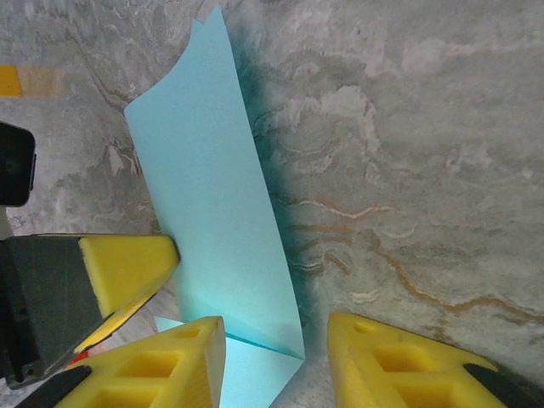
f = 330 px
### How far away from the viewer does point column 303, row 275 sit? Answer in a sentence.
The camera's distance to point column 303, row 275 comes out to 101 millimeters.

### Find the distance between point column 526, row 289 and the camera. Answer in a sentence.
The distance from the camera to point column 526, row 289 is 59 millimeters.

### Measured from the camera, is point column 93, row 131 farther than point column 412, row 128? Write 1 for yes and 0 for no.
1

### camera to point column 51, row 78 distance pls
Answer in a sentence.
Point column 51, row 78 lies at roughly 266 millimeters from the camera.

